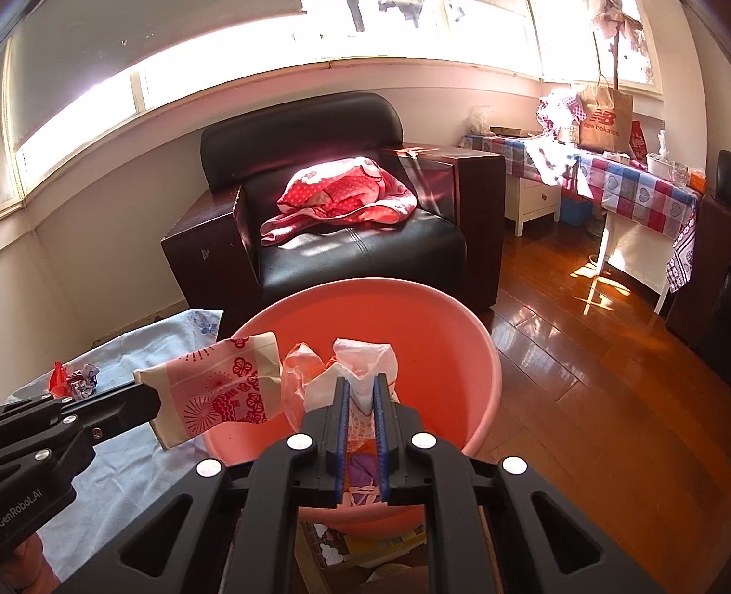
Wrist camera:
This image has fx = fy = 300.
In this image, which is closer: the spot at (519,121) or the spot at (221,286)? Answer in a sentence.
I'd say the spot at (221,286).
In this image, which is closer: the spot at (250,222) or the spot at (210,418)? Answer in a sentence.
I'd say the spot at (210,418).
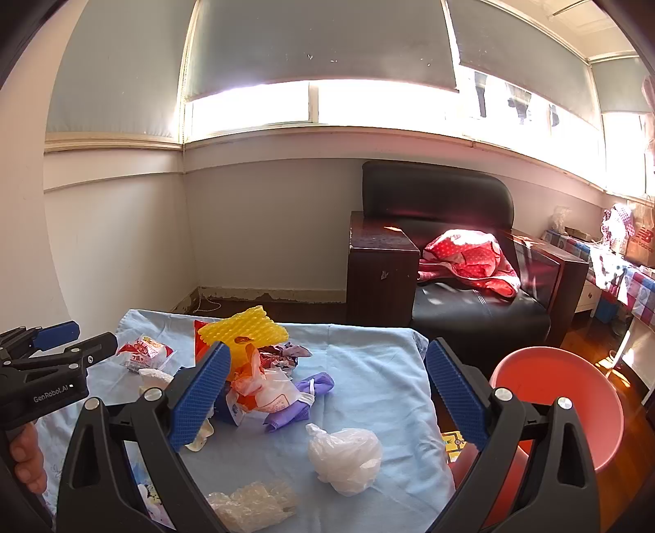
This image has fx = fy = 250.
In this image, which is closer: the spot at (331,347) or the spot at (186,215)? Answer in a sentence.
I'd say the spot at (331,347).
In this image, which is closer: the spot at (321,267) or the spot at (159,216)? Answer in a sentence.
I'd say the spot at (159,216).
